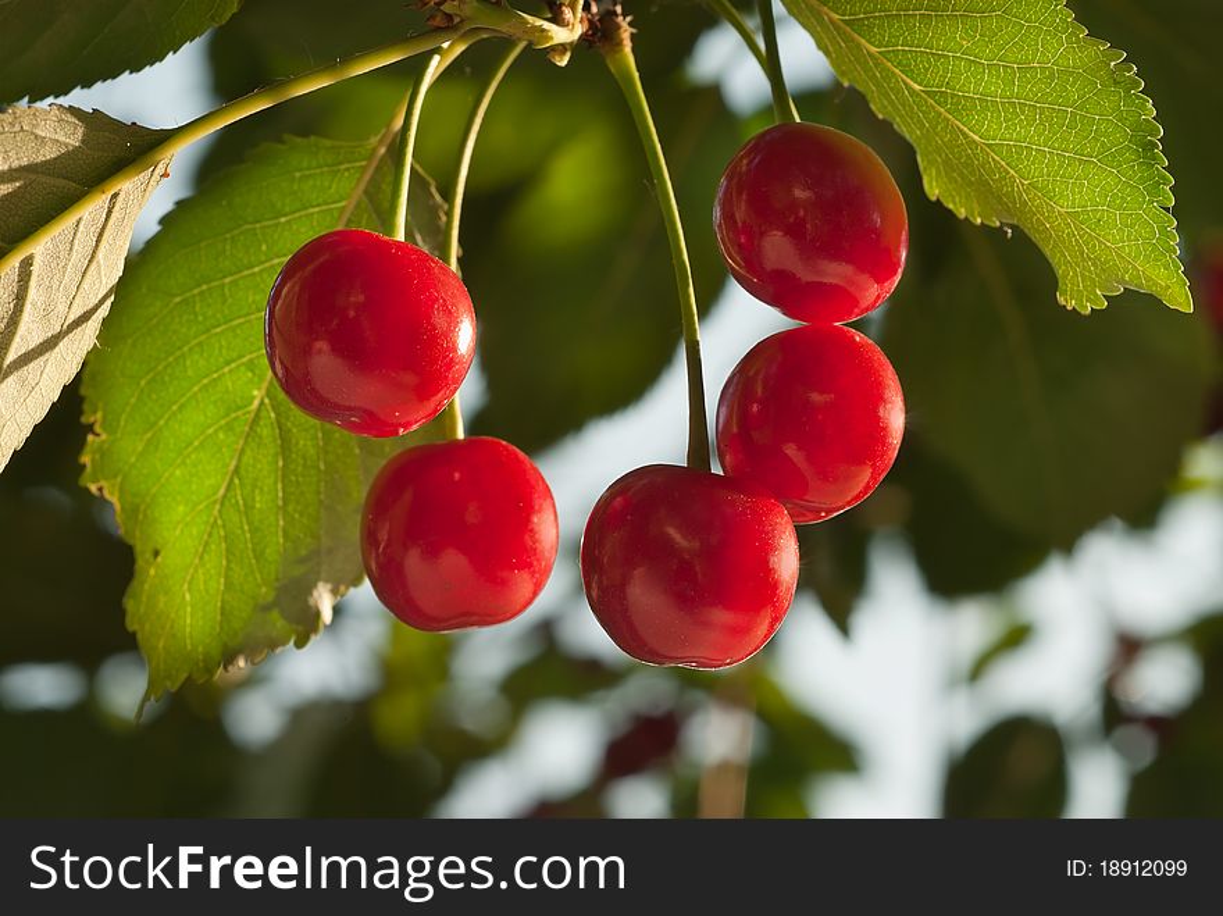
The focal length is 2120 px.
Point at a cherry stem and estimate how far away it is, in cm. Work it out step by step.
Position in the image: (670, 218)
Edges: (620, 18), (708, 469)
Size in the image = sqrt((708 - 620)^2 + (469 - 18)^2) = 460 px
Actual size: about 4.7 cm
Distance = focal length * actual size / size in the image = 2120 * 4.7 / 460 = 21.7 cm
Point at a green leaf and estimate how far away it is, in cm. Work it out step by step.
Position in the image: (230, 424)
Edges: (209, 674), (255, 153)
Size in the image = sqrt((255 - 209)^2 + (674 - 153)^2) = 523 px
Actual size: about 5.9 cm
Distance = focal length * actual size / size in the image = 2120 * 5.9 / 523 = 23.9 cm
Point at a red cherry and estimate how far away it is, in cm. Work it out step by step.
Position in the image: (688, 567)
Edges: (583, 537), (791, 595)
Size in the image = sqrt((791 - 583)^2 + (595 - 537)^2) = 216 px
Actual size: about 2.1 cm
Distance = focal length * actual size / size in the image = 2120 * 2.1 / 216 = 20.6 cm
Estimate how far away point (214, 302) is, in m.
0.235
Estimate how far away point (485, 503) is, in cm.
21.4
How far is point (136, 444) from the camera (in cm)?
23.6
